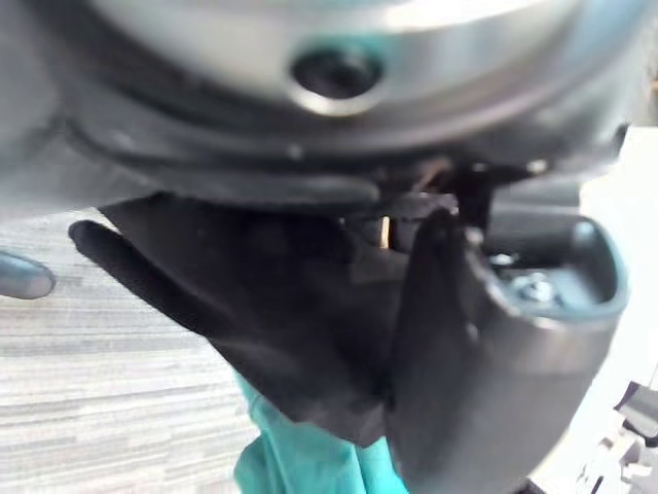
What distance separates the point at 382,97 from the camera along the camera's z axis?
45 mm

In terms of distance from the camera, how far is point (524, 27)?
38 millimetres

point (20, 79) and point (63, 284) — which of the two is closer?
point (20, 79)

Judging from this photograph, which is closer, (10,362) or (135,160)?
(135,160)

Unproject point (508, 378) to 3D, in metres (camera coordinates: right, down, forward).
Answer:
(0.025, 0.018, 0.047)

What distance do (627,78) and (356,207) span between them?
46 mm

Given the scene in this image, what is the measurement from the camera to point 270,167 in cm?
5.3

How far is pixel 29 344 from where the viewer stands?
52.7 cm

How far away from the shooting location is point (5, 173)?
61 millimetres

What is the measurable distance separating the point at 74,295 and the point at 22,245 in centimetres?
11.1

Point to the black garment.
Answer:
(278, 320)

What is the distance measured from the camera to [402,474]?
0.077 m

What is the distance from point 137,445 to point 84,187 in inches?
34.57

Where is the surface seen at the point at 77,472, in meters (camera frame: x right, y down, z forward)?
(-0.571, 0.448, 0.646)

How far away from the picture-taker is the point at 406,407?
71 millimetres

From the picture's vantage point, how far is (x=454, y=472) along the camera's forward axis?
0.063m

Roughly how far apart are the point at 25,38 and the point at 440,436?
93 mm
